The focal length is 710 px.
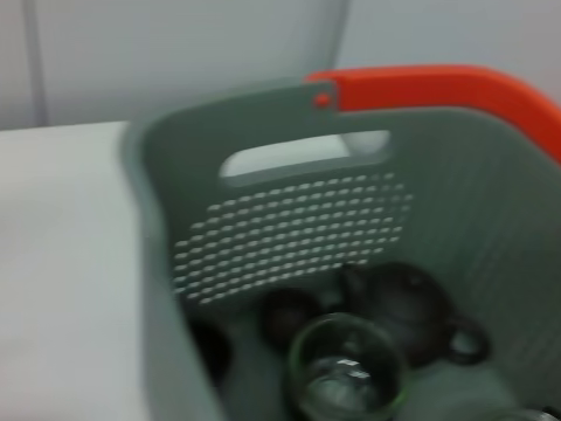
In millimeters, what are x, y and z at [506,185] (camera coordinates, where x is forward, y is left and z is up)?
(442, -142, 16)

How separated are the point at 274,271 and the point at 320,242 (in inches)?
1.46

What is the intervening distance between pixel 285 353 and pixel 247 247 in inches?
3.14

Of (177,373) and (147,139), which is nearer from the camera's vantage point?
(177,373)

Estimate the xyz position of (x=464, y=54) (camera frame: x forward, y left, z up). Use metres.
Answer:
(0.520, -0.135, 0.115)

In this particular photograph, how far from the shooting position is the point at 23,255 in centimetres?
50.4

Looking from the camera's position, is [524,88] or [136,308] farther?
[136,308]

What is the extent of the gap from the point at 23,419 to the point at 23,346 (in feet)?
0.166

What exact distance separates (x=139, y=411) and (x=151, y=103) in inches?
12.42

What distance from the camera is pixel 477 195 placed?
46.4cm

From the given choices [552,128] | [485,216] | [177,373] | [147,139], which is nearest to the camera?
[177,373]

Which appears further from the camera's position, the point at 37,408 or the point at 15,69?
the point at 15,69

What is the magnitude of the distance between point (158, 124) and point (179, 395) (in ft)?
0.421

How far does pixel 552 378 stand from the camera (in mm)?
448

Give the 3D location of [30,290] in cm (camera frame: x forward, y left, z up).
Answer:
(48.4, 16.7, -5.4)

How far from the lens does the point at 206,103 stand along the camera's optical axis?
349mm

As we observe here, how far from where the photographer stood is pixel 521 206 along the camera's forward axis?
1.426ft

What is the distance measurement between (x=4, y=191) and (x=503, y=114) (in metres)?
0.364

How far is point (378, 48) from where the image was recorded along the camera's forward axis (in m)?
0.614

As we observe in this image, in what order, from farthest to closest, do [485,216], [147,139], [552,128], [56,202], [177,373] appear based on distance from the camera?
1. [56,202]
2. [485,216]
3. [552,128]
4. [147,139]
5. [177,373]

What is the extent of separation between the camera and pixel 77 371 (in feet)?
1.468

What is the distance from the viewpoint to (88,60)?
1.980 ft

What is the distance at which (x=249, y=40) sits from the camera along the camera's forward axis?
2.133 ft
